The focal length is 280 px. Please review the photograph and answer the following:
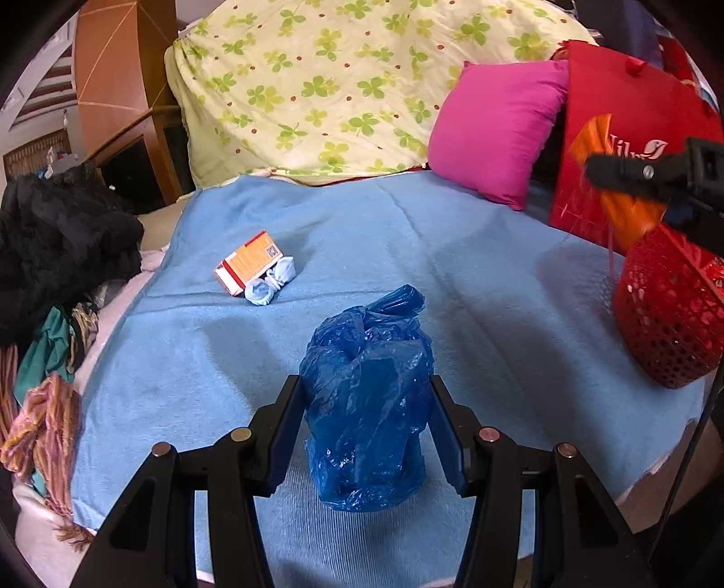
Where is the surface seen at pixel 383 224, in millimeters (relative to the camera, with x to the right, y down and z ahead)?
(34, -138, 428)

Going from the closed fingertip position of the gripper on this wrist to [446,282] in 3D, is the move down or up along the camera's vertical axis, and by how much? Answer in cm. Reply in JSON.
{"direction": "up", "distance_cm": 6.5}

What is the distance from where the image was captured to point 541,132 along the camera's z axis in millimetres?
350

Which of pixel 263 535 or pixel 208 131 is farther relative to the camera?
pixel 208 131

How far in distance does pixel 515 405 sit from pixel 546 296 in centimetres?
14.9

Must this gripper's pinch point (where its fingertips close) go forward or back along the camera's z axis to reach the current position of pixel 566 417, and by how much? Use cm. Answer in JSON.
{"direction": "forward", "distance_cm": 2.8}

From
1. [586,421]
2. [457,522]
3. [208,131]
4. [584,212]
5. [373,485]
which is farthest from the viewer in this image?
[208,131]

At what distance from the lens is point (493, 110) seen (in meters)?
0.390

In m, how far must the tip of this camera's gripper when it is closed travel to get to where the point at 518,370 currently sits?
0.145

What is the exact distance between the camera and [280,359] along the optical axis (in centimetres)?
25.2

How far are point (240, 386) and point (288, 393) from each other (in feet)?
0.518

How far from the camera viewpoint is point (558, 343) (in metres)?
0.210

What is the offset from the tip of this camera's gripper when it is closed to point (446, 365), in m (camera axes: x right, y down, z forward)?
(0.069, 0.010, 0.084)

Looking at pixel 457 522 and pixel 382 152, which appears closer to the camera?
pixel 457 522

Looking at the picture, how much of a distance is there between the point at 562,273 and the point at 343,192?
500 mm

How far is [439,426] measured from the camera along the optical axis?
9.3 centimetres

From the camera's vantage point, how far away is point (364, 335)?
11.1cm

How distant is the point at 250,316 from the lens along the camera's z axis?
0.312m

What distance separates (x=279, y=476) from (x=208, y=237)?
611 millimetres

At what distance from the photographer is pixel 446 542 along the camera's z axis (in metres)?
0.117

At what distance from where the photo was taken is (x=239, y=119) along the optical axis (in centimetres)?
70.0

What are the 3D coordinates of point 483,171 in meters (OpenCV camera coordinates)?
(0.238, -0.271, 0.456)

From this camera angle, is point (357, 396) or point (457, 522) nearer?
point (357, 396)

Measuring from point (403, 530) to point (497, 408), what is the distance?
109mm

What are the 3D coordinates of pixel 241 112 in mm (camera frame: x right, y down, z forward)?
(-410, -679, 707)

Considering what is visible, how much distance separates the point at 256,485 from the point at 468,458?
0.200 feet

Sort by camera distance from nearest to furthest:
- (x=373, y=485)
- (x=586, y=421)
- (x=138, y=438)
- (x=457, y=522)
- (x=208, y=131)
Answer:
(x=373, y=485)
(x=457, y=522)
(x=586, y=421)
(x=138, y=438)
(x=208, y=131)
